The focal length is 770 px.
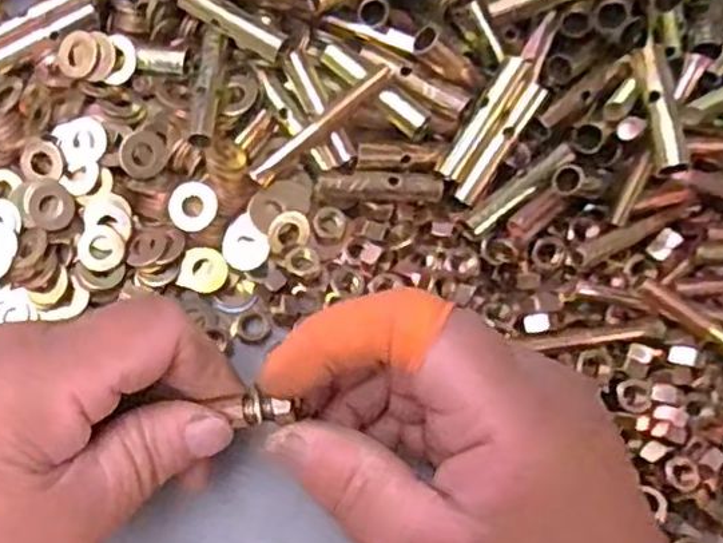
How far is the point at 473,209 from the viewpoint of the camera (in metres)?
0.290

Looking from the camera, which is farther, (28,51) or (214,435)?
(28,51)

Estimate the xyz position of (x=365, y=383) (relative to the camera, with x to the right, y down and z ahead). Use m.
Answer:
(0.000, 0.034, 0.238)

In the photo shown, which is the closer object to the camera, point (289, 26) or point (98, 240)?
point (98, 240)

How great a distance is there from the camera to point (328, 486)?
0.673ft

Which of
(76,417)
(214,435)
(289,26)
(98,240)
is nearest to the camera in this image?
(76,417)

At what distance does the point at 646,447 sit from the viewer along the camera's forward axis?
283 millimetres

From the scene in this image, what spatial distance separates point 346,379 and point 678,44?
0.160 m

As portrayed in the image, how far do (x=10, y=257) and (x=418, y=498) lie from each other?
0.531 ft

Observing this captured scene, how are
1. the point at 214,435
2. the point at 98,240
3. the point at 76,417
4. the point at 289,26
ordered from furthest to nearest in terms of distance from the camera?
the point at 289,26 > the point at 98,240 > the point at 214,435 > the point at 76,417

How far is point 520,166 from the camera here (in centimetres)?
29.4

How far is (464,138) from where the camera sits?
286 millimetres

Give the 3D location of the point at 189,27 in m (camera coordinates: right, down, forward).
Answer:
(-0.065, -0.090, 0.288)

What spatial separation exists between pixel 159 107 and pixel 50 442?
5.54 inches

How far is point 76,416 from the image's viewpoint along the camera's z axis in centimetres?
18.5

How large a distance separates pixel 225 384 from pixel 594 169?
0.495 ft

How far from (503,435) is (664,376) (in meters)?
0.122

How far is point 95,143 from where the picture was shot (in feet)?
0.889

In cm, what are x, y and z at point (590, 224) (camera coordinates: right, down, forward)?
(7.5, -1.5, 30.0)

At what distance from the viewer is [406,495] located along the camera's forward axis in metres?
0.202

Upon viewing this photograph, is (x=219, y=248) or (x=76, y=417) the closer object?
(x=76, y=417)

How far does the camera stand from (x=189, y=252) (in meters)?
0.269

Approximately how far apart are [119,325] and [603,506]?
12.5 centimetres
